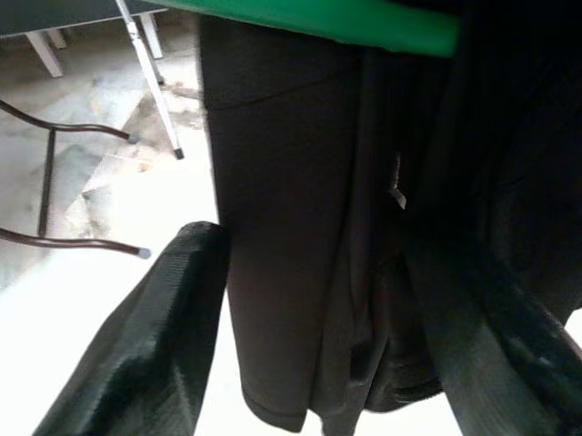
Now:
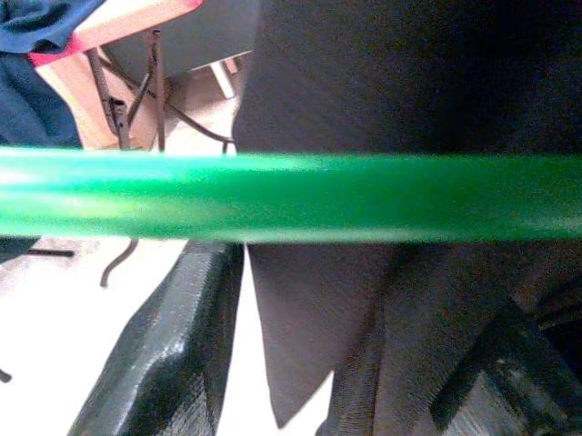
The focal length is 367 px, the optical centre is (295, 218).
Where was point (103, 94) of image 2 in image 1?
out of view
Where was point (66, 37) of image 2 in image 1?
out of view
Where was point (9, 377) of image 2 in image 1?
out of view
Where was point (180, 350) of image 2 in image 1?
moved
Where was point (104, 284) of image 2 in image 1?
out of view
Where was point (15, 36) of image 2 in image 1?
out of view
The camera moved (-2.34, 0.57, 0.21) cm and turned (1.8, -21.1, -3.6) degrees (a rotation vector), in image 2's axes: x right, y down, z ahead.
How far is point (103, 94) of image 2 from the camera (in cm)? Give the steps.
Same point in image 1: out of view, so can't triangulate
Depth by eye ~ 69.2 cm
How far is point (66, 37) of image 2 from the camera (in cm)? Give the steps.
Same point in image 1: out of view, so can't triangulate
Depth by eye ~ 39.9 cm
